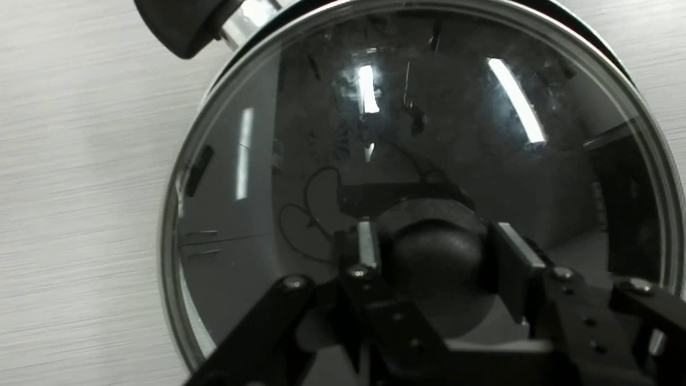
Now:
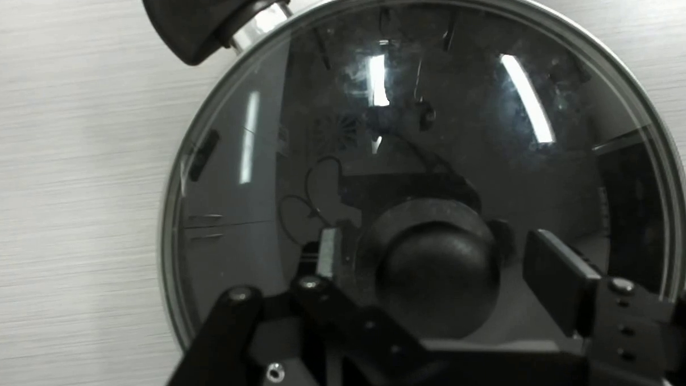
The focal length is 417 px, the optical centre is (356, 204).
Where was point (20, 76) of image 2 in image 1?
[27, 91]
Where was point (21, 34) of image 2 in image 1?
[27, 50]
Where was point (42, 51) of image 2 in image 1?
[47, 66]
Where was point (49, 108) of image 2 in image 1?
[55, 120]
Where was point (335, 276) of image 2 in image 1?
on the gripper
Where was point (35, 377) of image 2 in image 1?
[51, 383]
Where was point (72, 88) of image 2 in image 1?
[77, 100]
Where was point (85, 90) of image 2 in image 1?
[89, 101]
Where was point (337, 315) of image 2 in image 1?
on the gripper
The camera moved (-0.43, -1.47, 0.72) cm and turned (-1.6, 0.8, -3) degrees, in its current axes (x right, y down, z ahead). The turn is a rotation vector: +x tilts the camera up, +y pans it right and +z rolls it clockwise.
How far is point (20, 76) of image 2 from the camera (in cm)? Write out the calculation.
Match in image 1: (27, 91)
Lens distortion: small
Without the rotation = (27, 91) rotated by (1.6, -0.8, 3) degrees = (21, 59)
Disparity in y = 59 - 76 = -17 px
Pixels from centre = 59 - 204 = -145 px
Depth = (focal length · move down - pixels from centre · move ahead) / disparity = (417 · (-1.47) - (-145) · 0.72) / (-17) = (-612.99 - (-104.4)) / (-17) = -508.59 / (-17) = 29.9 cm
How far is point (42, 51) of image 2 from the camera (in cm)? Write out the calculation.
Match in image 1: (47, 66)
Lens distortion: small
Without the rotation = (47, 66) rotated by (1.6, -0.8, 3) degrees = (43, 35)
Disparity in y = 35 - 51 = -16 px
Pixels from centre = 35 - 204 = -169 px
Depth = (focal length · move down - pixels from centre · move ahead) / disparity = (417 · (-1.47) - (-169) · 0.72) / (-16) = (-612.99 - (-121.68)) / (-16) = -491.31 / (-16) = 30.7 cm
